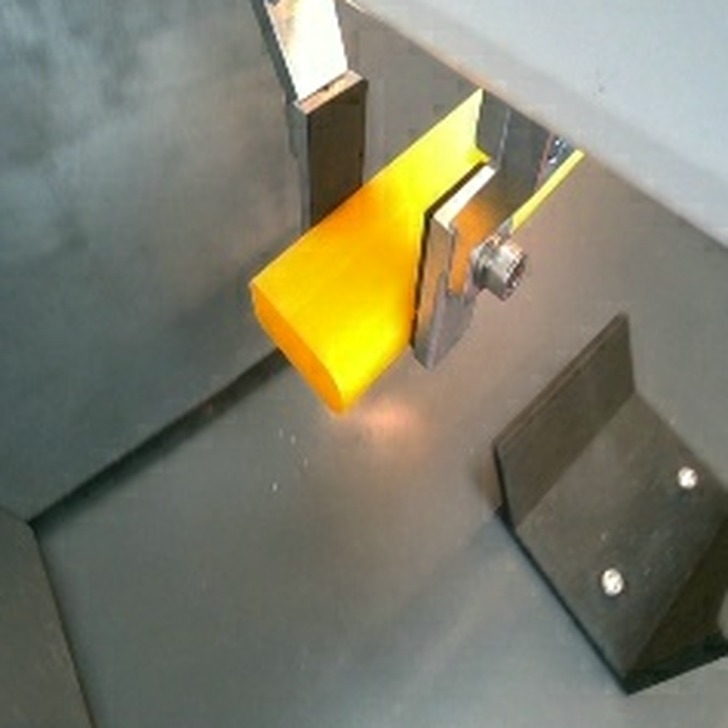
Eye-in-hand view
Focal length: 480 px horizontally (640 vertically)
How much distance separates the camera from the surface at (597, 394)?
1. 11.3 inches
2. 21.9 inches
1. 11.3 inches
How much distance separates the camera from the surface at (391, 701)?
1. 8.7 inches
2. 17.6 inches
1. 8.7 inches
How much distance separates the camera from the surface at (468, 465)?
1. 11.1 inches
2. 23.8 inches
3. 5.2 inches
1. 11.1 inches
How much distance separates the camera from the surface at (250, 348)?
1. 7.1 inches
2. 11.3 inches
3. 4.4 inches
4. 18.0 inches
2. 11.3 inches
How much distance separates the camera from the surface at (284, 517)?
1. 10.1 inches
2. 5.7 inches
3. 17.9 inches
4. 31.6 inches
1. 10.1 inches
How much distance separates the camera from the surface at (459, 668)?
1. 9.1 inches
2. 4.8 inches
1. 9.1 inches
